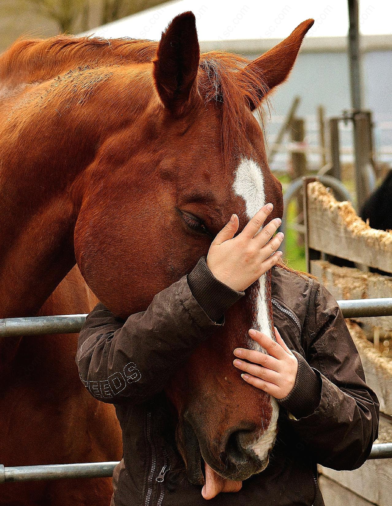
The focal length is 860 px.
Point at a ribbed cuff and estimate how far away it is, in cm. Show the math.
Position in the image: (303, 391)
Edge pixels: (298, 419), (303, 356)
Apparent size = √((303 - 298)² + (419 - 356)²) = 63 px
Real size ≈ 9.1 cm
Distance = focal length × real size / apparent size = 860 × 9.1 / 63 = 124.2 cm
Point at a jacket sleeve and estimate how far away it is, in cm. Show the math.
Position in the image: (332, 391)
Edge pixels: (317, 283), (341, 468)
Apparent size = √((341 - 317)² + (468 - 283)²) = 187 px
Real size ≈ 28.4 cm
Distance = focal length × real size / apparent size = 860 × 28.4 / 187 = 130.6 cm
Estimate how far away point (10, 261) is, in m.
1.48
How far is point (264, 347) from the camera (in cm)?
122.8
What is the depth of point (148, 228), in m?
1.28
